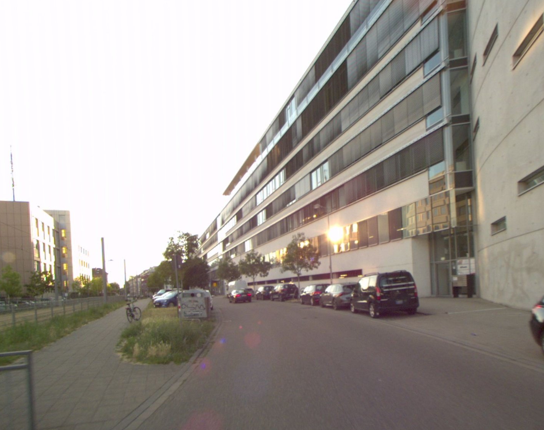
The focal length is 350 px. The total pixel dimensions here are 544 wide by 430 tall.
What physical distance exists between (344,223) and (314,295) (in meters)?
10.0

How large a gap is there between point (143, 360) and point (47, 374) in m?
1.89

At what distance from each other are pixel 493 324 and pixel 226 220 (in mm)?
73546

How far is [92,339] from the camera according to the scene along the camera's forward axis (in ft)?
39.6

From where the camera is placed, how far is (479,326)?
967 centimetres

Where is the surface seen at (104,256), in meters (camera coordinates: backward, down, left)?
(-30.85, 3.69, 14.62)

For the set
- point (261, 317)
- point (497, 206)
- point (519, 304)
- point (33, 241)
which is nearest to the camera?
point (519, 304)

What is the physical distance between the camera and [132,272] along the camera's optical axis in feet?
173

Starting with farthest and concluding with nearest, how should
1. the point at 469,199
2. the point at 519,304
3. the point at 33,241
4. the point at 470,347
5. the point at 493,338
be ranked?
the point at 33,241
the point at 469,199
the point at 519,304
the point at 493,338
the point at 470,347

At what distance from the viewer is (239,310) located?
2380cm

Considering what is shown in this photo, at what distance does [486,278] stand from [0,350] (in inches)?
776

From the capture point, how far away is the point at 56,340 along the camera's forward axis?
38.2ft

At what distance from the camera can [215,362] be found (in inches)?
303

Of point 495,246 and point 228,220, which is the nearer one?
point 495,246

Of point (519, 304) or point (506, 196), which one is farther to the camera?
point (506, 196)

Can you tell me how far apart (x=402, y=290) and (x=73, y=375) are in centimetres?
1088

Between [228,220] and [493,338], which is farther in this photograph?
[228,220]

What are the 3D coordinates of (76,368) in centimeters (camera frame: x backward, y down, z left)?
(-745, 342, 441)

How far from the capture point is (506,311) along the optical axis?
12.8 m

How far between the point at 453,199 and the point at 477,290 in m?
5.35

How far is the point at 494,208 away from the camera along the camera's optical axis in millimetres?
15417

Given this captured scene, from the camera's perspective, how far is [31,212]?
7492 cm

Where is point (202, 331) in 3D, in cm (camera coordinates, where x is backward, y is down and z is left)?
(-1092, 375, 227)
